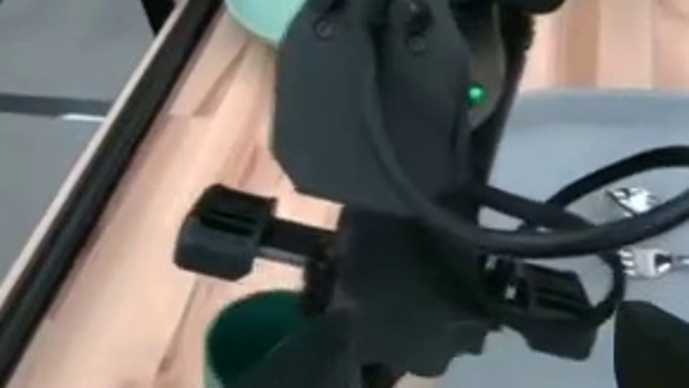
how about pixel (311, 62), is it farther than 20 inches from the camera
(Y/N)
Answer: N
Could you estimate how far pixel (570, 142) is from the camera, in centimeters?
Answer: about 57 centimeters
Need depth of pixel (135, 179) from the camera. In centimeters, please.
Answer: about 62 centimeters
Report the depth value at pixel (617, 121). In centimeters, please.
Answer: about 57 centimeters
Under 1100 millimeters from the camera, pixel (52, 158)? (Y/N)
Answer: N
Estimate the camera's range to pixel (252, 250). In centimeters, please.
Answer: about 32 centimeters
